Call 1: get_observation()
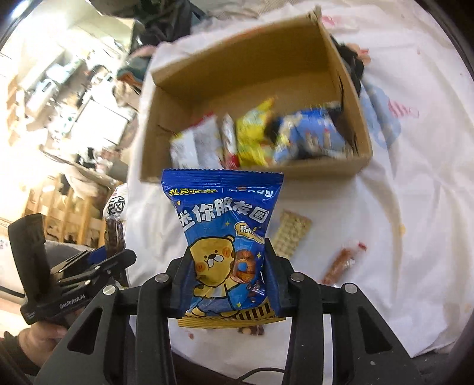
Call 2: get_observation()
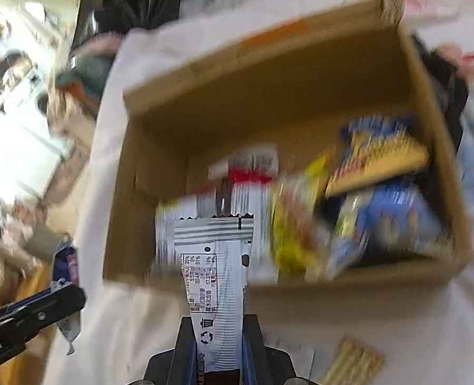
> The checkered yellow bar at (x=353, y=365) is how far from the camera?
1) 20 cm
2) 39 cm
1) 20 cm
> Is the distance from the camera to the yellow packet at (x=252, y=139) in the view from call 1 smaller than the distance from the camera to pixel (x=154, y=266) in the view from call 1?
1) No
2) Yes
2) Yes
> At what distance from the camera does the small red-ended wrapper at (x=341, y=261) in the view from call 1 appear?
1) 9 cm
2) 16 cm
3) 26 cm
2) 16 cm
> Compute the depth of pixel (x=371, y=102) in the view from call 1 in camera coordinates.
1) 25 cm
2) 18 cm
2) 18 cm
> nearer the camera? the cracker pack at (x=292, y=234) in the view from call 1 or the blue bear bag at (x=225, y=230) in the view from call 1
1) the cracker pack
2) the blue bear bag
2) the blue bear bag
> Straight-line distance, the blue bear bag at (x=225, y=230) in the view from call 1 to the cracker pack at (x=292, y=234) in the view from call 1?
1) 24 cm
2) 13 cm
2) 13 cm
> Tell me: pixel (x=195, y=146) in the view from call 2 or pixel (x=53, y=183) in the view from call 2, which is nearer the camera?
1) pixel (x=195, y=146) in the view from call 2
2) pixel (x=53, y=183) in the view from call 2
1) pixel (x=195, y=146) in the view from call 2
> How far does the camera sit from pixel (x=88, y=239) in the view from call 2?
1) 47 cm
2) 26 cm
1) 47 cm
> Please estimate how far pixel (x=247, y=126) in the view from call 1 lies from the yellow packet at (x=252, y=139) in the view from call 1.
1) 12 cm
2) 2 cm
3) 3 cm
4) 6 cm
2) 2 cm
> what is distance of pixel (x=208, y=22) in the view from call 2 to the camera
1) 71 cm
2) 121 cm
1) 71 cm
